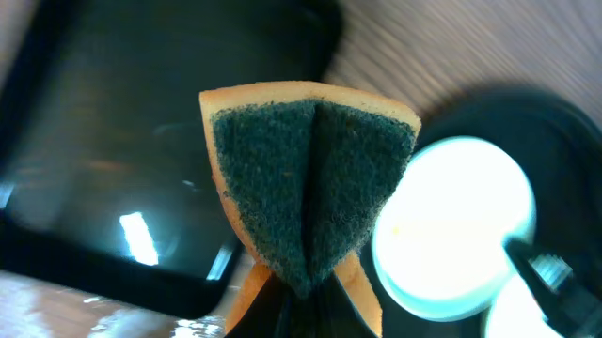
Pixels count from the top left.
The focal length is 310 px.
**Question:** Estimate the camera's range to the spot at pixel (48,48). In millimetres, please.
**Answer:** 209 mm

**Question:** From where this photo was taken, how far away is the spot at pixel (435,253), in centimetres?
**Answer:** 32.7 cm

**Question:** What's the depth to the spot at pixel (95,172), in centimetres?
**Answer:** 23.5 cm

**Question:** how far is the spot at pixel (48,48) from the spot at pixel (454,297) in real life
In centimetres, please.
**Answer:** 43.7 cm

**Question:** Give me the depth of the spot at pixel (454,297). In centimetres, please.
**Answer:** 34.2 cm

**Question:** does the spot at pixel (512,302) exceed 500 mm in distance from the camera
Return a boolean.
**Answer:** False

